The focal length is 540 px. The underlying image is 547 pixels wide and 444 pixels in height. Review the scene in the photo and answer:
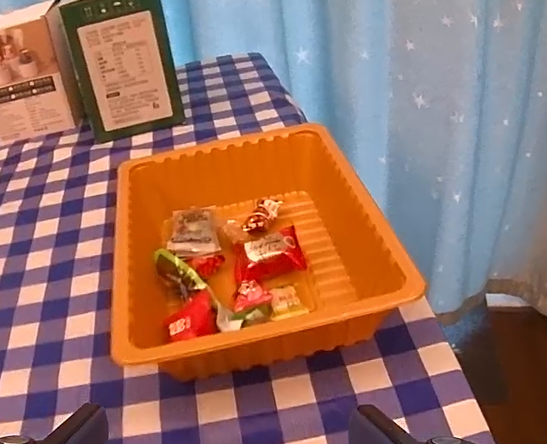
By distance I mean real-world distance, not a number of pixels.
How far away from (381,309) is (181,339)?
0.468 ft

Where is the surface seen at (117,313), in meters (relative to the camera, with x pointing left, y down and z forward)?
(0.109, 0.063, 0.374)

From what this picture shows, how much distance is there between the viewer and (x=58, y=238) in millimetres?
560

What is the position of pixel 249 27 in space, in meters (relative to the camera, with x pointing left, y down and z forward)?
(0.038, -0.348, 0.949)

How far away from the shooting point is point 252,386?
1.276 ft

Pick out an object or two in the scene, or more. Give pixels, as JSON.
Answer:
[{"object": "orange ribbed plastic tray", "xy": [149, 244]}]

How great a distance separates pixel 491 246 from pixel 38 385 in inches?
44.10

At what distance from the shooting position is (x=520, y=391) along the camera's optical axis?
1.21m

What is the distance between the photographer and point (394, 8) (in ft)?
3.03

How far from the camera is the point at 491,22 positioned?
91.0 centimetres

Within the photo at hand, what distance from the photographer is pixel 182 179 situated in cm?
55.7

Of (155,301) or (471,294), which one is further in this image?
(471,294)

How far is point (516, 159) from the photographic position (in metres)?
1.12

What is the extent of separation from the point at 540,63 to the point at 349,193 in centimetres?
74.4

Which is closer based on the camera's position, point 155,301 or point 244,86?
point 155,301

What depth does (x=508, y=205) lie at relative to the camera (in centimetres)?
120.6

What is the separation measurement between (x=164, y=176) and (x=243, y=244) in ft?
0.41

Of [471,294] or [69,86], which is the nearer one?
[69,86]
